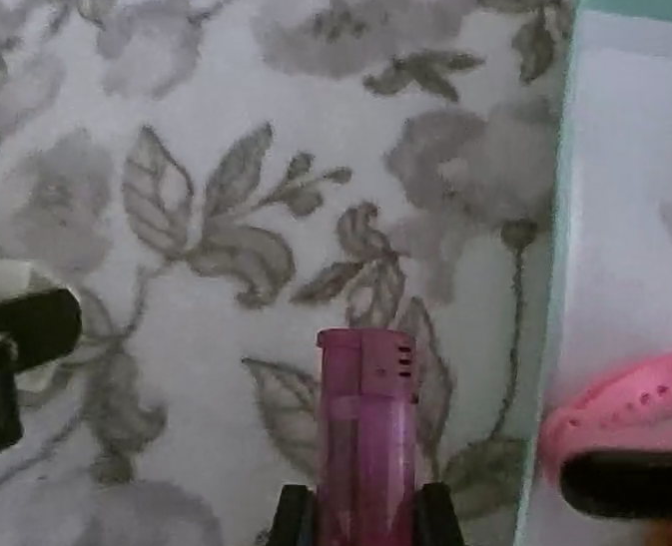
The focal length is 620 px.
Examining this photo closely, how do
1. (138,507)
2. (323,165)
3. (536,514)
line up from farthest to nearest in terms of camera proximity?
(323,165) > (138,507) > (536,514)

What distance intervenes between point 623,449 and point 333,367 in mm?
58

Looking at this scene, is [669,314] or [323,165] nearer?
[669,314]

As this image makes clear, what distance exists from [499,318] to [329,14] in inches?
5.02

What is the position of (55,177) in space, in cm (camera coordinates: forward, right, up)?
(21.6, -10.7, 3.9)

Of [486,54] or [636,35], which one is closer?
[636,35]

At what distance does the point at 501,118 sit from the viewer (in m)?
0.180

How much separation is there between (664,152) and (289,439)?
0.137 metres

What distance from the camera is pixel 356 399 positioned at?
114 mm

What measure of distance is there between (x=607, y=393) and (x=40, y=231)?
0.635 ft

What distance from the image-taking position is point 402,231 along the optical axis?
0.573ft

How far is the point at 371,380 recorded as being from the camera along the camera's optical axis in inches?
4.55

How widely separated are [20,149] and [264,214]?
0.121 metres

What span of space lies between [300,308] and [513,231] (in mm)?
64

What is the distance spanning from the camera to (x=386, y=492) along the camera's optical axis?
107 mm

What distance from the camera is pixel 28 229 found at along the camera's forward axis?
21.0 cm

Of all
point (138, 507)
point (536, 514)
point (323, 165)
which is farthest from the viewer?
point (323, 165)

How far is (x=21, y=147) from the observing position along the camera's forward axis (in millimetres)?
228

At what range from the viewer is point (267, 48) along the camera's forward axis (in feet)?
0.696

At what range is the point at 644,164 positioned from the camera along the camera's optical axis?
0.529 feet

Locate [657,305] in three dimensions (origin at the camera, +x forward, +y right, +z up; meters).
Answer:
(0.147, 0.085, -0.007)

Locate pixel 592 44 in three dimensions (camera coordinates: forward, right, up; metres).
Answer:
(0.177, 0.081, 0.076)

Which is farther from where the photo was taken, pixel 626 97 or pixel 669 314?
pixel 626 97
